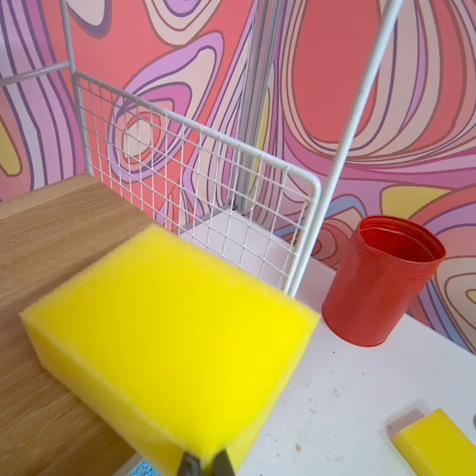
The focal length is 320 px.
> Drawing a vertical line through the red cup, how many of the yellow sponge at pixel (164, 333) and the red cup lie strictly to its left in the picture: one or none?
one
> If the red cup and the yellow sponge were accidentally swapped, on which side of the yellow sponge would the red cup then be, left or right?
left
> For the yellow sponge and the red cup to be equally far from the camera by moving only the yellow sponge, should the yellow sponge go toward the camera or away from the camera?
away from the camera
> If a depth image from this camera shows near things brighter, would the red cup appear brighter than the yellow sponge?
no
